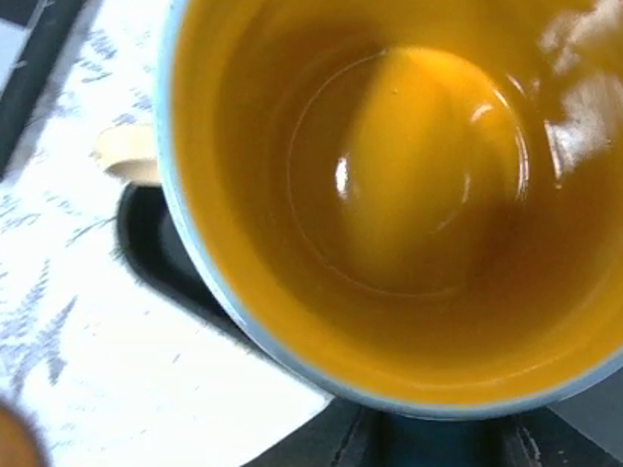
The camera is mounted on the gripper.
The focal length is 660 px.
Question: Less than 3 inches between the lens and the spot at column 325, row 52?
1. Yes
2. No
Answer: 2

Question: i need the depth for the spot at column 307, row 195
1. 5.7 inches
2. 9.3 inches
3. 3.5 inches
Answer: 1

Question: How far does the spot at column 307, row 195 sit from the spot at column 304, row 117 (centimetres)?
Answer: 1.7 centimetres

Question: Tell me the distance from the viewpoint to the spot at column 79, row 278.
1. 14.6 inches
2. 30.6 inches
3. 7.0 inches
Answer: 1

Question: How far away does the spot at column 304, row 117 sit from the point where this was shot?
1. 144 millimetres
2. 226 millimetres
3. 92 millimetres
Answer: 1

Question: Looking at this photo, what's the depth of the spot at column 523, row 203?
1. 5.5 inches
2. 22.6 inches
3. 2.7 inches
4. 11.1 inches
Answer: 1

